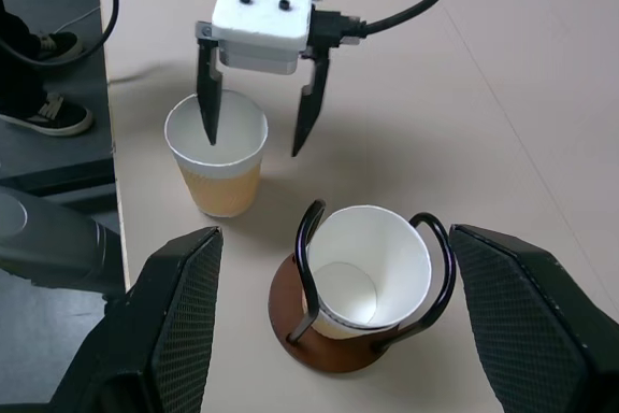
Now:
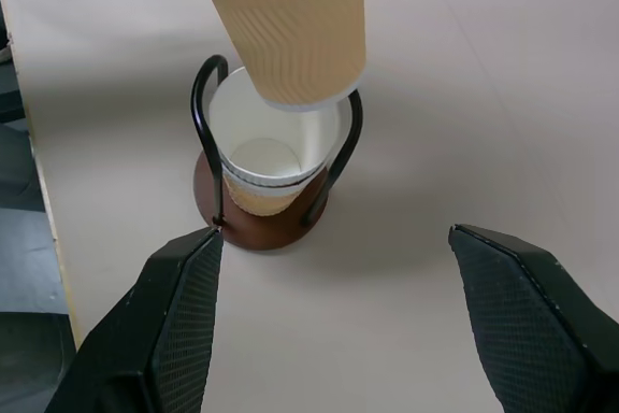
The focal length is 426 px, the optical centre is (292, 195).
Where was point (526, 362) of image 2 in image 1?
on the gripper
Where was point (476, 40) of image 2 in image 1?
[543, 171]
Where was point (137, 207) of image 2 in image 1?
hidden
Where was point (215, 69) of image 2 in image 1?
[316, 213]
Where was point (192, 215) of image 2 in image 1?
[265, 329]
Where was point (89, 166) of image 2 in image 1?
hidden
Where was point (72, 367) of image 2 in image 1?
on the gripper
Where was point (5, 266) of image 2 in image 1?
[48, 329]
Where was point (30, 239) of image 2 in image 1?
[75, 304]
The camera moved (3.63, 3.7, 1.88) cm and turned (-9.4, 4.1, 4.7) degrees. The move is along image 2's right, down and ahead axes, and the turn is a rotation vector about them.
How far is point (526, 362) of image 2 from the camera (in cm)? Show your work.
Same point in image 1: it moves with the camera, so can't triangulate
Estimated depth ≈ 7.2 cm
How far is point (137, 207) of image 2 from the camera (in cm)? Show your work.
Same point in image 1: hidden, so can't triangulate
Estimated depth ≈ 31.7 cm
